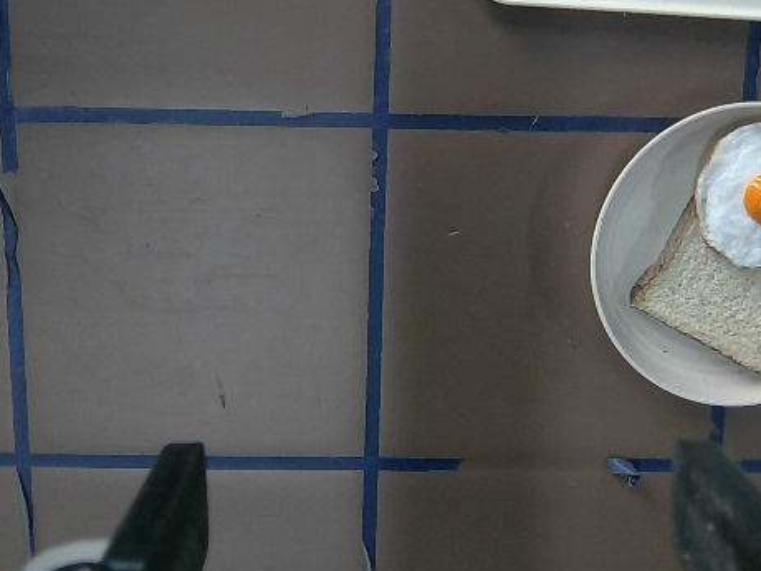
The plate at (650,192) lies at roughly 501 mm from the camera.
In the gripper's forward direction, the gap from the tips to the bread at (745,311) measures 336 mm.
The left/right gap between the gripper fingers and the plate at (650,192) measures 166 mm to the right.
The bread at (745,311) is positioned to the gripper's right.
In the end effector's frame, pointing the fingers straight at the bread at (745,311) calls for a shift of 227 mm to the right and 62 mm down.
